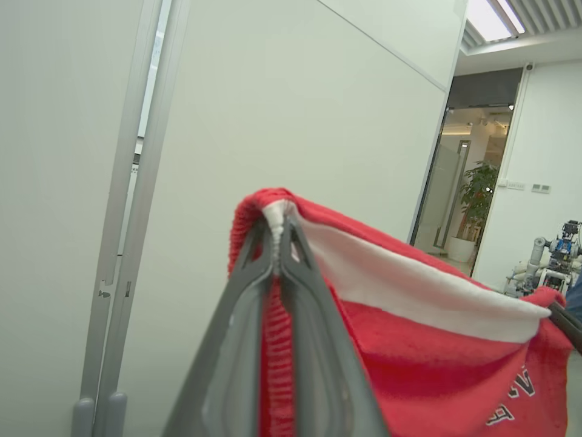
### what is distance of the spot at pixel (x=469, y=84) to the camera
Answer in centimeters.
386.2 cm from the camera.

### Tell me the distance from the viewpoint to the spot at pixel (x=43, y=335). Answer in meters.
The spot at pixel (x=43, y=335) sits about 0.522 m away.

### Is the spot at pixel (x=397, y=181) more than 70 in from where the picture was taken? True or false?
False.

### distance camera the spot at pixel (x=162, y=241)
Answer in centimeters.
62.5 cm from the camera.

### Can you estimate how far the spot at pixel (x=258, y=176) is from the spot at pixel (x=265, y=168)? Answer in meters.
Best guess: 0.029 m.

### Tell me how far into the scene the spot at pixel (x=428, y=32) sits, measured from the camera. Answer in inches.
Estimated at 42.1 in.

